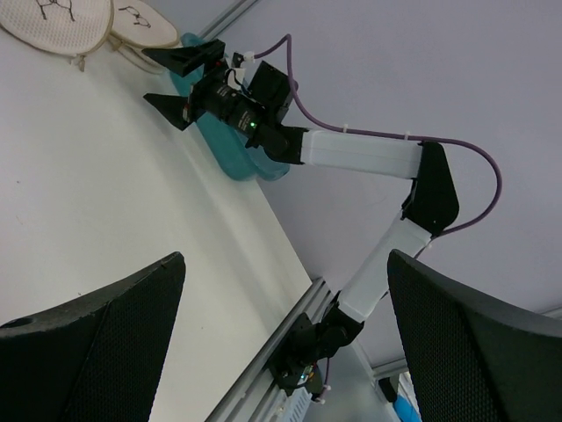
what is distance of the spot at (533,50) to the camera 27.7 inches
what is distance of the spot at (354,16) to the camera 32.0 inches
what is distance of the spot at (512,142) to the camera 29.3 inches
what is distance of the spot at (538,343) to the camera 2.3 inches
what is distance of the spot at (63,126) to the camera 17.7 inches
